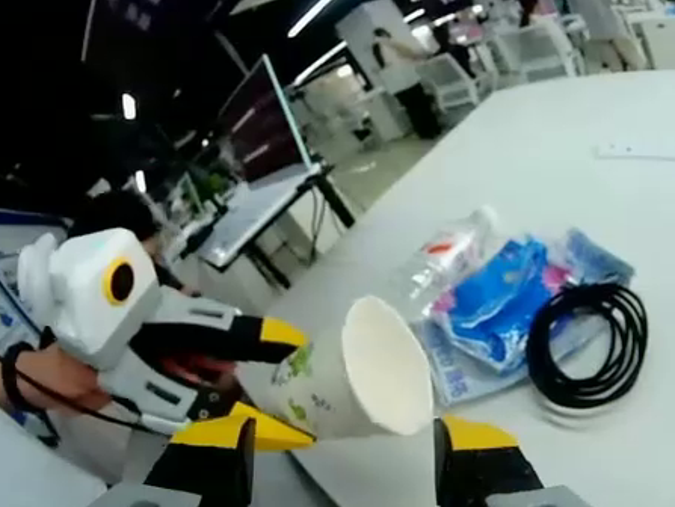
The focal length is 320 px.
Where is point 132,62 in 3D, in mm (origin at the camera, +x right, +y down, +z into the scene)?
(-523, -499, 584)

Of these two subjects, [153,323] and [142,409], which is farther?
[153,323]

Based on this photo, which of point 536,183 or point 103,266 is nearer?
point 103,266

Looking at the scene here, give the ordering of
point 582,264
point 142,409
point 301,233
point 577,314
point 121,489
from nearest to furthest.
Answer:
point 121,489 < point 142,409 < point 577,314 < point 582,264 < point 301,233

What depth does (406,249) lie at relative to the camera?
480 mm

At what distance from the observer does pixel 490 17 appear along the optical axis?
8.018 ft

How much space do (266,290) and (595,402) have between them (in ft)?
5.538

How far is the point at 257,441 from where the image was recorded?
14.1 centimetres

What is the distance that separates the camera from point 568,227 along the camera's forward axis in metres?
0.313

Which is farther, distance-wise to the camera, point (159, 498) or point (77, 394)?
point (77, 394)

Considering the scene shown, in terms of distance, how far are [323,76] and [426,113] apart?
8.856 ft

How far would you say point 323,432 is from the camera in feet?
0.471

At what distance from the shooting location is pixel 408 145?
11.645 ft

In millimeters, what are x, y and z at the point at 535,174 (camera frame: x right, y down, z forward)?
(320, -132, 436)

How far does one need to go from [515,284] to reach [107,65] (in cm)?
101.8

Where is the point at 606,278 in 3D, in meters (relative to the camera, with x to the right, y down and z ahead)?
(0.243, 0.019, 0.213)

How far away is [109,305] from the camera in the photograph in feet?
0.462

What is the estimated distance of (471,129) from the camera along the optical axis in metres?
0.768

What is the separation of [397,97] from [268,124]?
285.7 centimetres

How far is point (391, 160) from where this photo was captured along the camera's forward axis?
339.8cm

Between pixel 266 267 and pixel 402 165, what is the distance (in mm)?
2002

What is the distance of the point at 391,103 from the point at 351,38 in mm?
2115

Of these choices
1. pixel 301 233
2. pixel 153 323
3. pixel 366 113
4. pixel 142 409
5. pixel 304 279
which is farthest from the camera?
pixel 366 113
